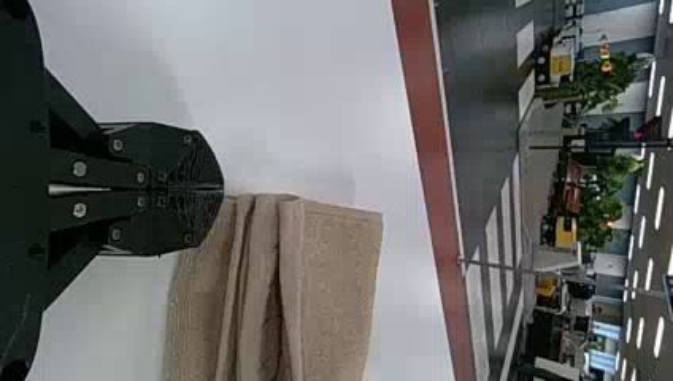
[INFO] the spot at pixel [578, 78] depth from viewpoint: 24.8 ft
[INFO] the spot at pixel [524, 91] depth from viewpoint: 20.9 ft
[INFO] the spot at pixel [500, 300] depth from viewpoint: 17.0 ft
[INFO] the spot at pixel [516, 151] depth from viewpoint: 19.2 ft
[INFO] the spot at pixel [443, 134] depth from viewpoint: 9.9 ft
